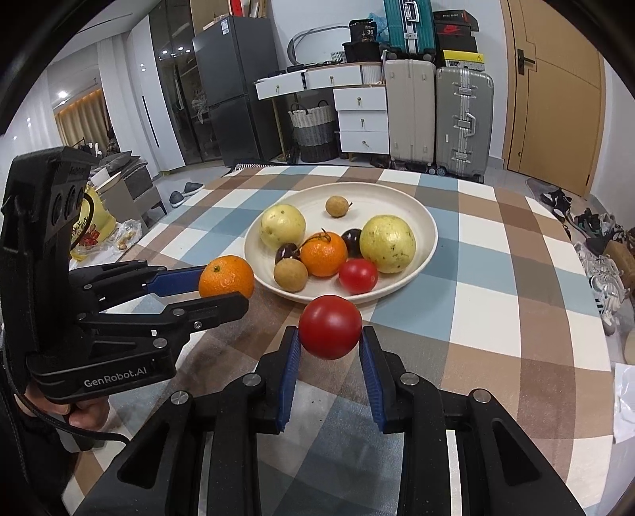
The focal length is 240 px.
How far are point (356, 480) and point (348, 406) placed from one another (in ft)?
0.190

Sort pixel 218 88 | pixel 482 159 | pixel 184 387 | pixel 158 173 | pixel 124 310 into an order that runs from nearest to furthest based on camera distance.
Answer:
pixel 184 387 < pixel 124 310 < pixel 482 159 < pixel 218 88 < pixel 158 173

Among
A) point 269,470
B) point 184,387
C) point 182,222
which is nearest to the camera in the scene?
point 269,470

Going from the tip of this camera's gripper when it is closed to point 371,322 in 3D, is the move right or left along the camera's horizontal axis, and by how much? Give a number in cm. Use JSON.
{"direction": "right", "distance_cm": 3.6}

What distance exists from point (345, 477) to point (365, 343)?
106 mm

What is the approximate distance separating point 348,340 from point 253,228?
0.219 meters

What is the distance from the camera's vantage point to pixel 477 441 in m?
0.048

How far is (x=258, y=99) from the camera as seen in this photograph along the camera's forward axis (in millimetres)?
1616

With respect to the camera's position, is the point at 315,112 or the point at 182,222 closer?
the point at 182,222

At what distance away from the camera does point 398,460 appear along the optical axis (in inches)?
4.89

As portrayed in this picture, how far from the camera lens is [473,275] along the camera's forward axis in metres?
0.229

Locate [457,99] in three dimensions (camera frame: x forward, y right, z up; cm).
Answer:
(108.9, 81.6, 111.5)

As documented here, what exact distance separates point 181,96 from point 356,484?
3.357 m

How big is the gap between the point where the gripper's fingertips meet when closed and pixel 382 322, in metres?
0.090

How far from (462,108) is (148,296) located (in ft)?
5.798

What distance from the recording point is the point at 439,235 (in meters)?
0.281

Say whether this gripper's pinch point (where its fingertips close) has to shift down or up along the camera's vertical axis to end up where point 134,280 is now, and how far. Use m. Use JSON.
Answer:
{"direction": "up", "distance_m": 0.033}

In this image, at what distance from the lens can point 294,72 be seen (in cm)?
137.7

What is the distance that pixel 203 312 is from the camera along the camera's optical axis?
0.104 meters

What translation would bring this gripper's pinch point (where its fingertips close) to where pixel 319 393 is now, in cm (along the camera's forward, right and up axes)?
(4.0, -0.9, -5.3)

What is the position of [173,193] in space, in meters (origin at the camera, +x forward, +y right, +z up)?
(1.821, -1.441, 0.757)

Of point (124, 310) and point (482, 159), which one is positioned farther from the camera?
point (482, 159)

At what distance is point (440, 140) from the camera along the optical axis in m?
1.364

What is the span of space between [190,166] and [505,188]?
3.702 meters

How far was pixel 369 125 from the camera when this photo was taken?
5.085 ft

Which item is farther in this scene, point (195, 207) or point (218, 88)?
point (218, 88)

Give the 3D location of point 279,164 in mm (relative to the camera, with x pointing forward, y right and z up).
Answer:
(2041, -460, 1009)
